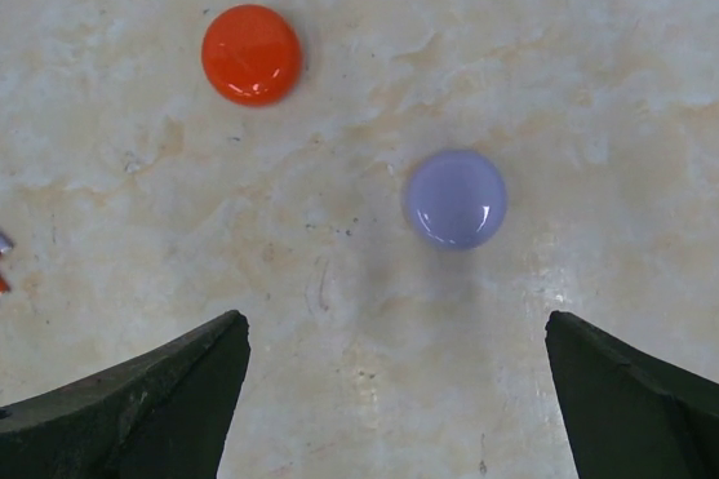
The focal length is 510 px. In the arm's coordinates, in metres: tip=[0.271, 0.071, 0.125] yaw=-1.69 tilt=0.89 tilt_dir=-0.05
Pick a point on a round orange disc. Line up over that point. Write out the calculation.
Round orange disc: pixel (251, 52)
Spot straight below the gripper: (419, 296)
Error right in the image ~ -0.081 m
Error up in the image ~ 0.117 m
Image right, in the arm's axes = (cos(yaw), sin(yaw)) = (cos(-1.69), sin(-1.69)) = (-0.119, -0.993)
Image up, in the arm's axes = (-sin(yaw), cos(yaw)) = (0.993, -0.119)
Move = error right * image right + error up * image up = -0.081 * (-0.119, -0.993) + 0.117 * (0.993, -0.119) = (0.126, 0.067) m
Target = tip + move = (0.271, 0.071) + (0.126, 0.067) = (0.397, 0.138) m
Length of the move = sqrt(0.126**2 + 0.067**2) = 0.143 m
Lined up before moving (within 0.02 m)? 0.143 >= 0.02, so no
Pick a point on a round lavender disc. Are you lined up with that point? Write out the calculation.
Round lavender disc: pixel (457, 196)
Spot straight below the gripper: (419, 296)
Error right in the image ~ 0.018 m
Error up in the image ~ 0.049 m
Image right, in the arm's axes = (cos(yaw), sin(yaw)) = (cos(-1.69), sin(-1.69)) = (-0.119, -0.993)
Image up, in the arm's axes = (-sin(yaw), cos(yaw)) = (0.993, -0.119)
Move = error right * image right + error up * image up = 0.018 * (-0.119, -0.993) + 0.049 * (0.993, -0.119) = (0.047, -0.024) m
Target = tip + move = (0.271, 0.071) + (0.047, -0.024) = (0.318, 0.047) m
Length of the move = sqrt(0.047**2 + (-0.024)**2) = 0.053 m
Lined up (within 0.02 m)? 0.053 >= 0.02, so no
